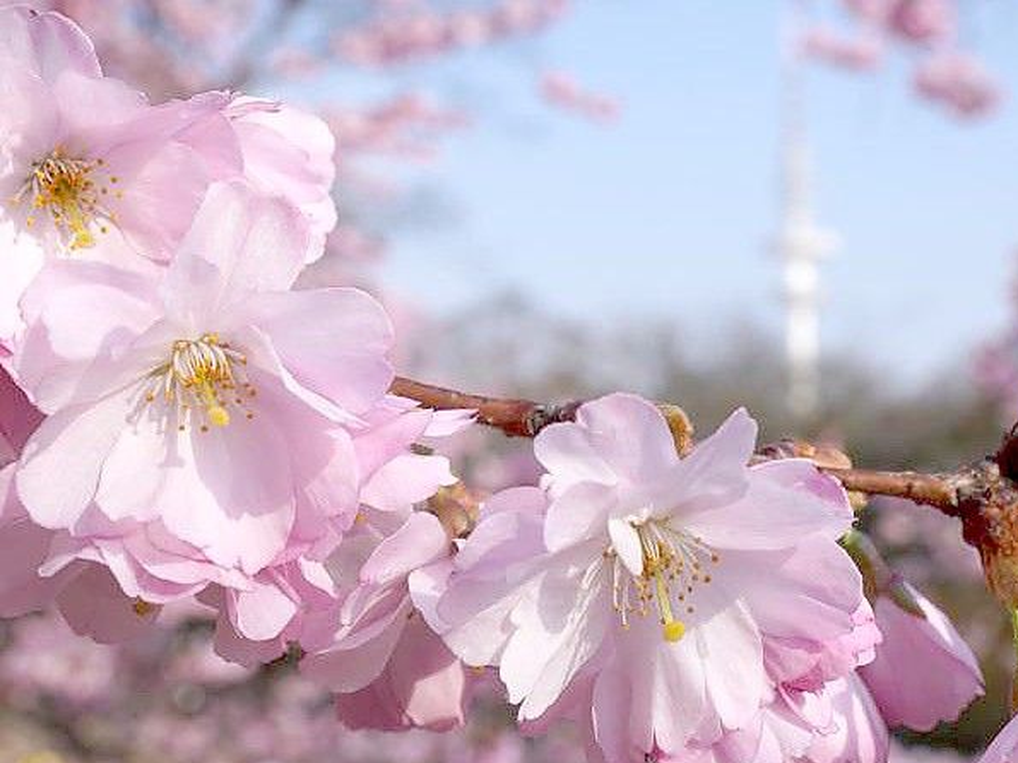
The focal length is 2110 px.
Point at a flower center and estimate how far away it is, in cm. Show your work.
Position in the image: (661, 575)
Opposite edges: (627, 626), (680, 531)
Apparent size = sqrt((680 - 627)^2 + (626 - 531)^2) = 109 px
Physical size ≈ 1.1 cm
Distance = focal length * physical size / apparent size = 2110 * 1.1 / 109 = 21.3 cm
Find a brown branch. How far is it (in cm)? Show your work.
Position in the image: (539, 418)
Opposite edges: (390, 387), (955, 495)
Apparent size = sqrt((955 - 390)^2 + (495 - 387)^2) = 575 px
Physical size ≈ 5.9 cm
Distance = focal length * physical size / apparent size = 2110 * 5.9 / 575 = 21.7 cm
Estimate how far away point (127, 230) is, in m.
0.21
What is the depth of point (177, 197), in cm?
20.7
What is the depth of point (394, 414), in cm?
20.4
